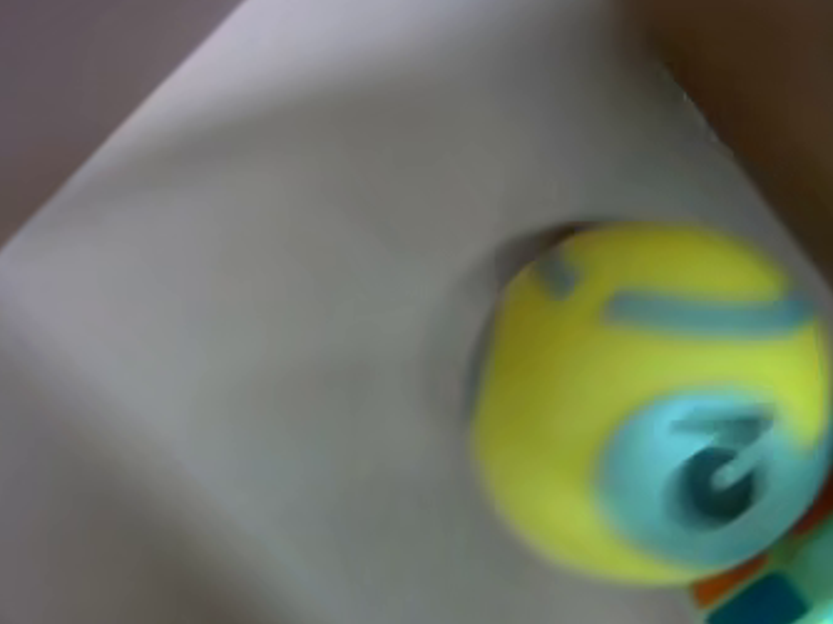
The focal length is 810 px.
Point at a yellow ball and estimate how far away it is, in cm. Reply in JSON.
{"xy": [652, 396], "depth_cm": 10.6}
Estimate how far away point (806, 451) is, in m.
0.110
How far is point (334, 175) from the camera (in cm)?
15.3
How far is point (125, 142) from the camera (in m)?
0.153
